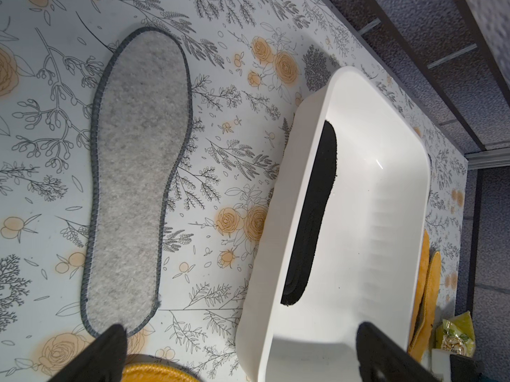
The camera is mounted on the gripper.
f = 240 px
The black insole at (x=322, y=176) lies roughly 260 millimeters from the fingertips.
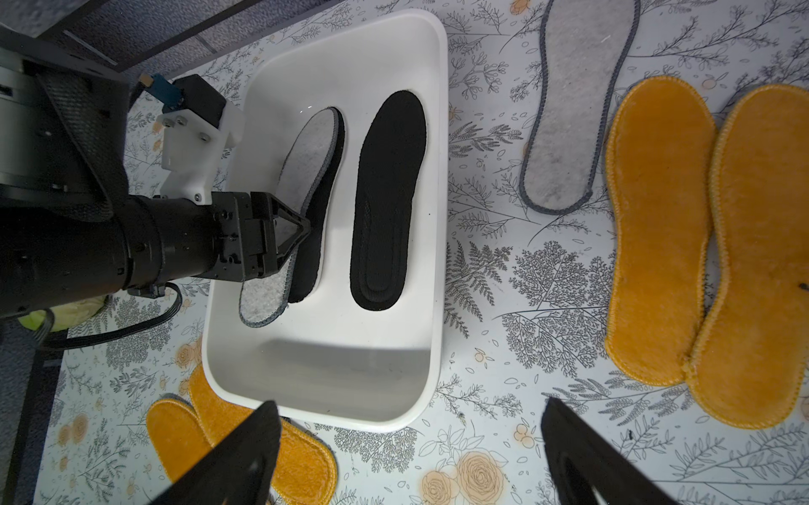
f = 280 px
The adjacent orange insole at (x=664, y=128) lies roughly 296 millimeters from the fingertips.
